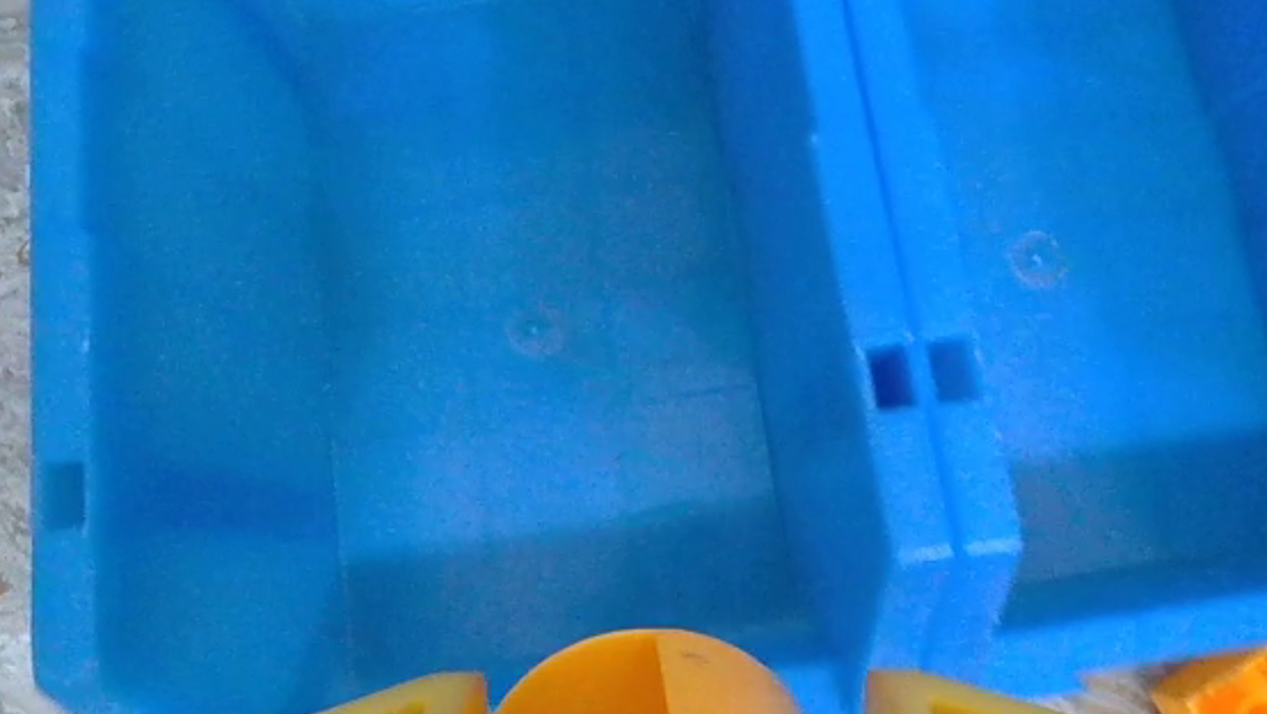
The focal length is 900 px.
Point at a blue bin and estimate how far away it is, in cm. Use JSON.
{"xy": [467, 284], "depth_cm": 27.0}
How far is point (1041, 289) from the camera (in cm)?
26.9
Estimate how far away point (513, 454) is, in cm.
26.1
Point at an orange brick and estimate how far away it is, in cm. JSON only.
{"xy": [1249, 712], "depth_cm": 22.9}
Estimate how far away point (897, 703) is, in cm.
7.9
